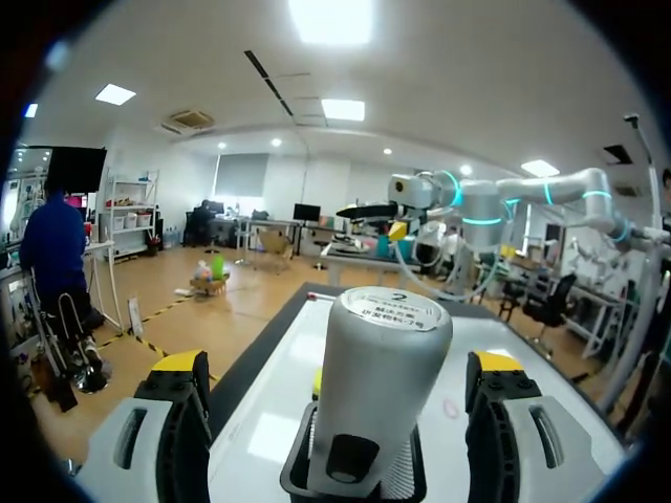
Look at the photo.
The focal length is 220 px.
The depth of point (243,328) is 174 cm.
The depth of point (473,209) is 44 cm.
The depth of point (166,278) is 239 cm.
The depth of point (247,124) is 332 cm.
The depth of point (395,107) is 246 cm.
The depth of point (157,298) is 181 cm.
